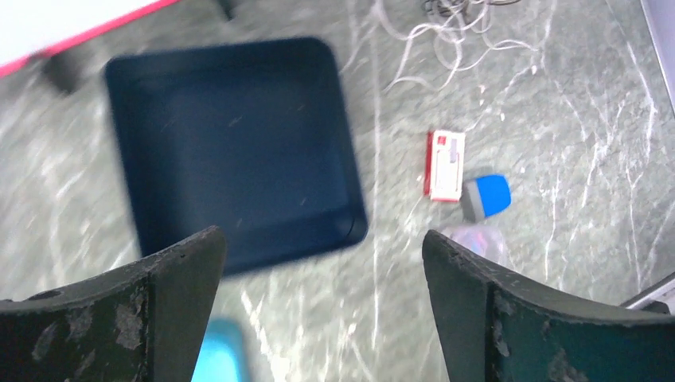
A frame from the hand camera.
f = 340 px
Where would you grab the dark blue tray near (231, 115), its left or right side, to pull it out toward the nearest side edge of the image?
Left.

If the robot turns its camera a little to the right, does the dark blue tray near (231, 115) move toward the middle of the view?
No.

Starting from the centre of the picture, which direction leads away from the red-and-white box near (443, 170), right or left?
Left.

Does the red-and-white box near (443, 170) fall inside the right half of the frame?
Yes.

